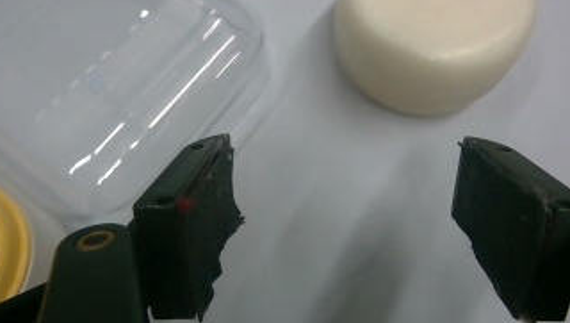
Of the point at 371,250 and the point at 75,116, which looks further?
the point at 75,116

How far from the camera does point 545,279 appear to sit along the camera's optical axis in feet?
0.214

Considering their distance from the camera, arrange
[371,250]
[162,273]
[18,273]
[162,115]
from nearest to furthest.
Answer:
[162,273]
[18,273]
[371,250]
[162,115]

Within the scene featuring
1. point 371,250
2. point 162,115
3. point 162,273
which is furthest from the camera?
point 162,115

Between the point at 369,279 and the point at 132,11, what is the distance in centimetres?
14.7

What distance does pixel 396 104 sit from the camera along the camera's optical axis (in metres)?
0.130

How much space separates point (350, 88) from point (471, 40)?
5.0 cm

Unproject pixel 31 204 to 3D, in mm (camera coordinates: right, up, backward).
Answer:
(-91, -15, -144)

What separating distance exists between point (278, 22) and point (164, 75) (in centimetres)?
5.2

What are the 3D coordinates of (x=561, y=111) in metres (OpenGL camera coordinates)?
(0.106, 0.019, -0.140)

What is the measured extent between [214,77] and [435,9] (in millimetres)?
86

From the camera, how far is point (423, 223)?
0.130 metres

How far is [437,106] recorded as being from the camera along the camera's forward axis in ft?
0.415

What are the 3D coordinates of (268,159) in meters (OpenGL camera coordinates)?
(-0.006, 0.001, -0.143)

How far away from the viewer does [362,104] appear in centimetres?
14.7

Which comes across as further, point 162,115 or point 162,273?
point 162,115

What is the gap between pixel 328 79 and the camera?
0.152 metres

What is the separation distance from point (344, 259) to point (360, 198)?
22mm

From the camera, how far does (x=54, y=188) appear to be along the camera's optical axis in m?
0.146

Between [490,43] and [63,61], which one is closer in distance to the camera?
[490,43]

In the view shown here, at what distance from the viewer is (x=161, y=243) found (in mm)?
69

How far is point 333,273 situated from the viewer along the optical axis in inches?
5.02

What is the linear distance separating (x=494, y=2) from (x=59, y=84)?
16.3cm
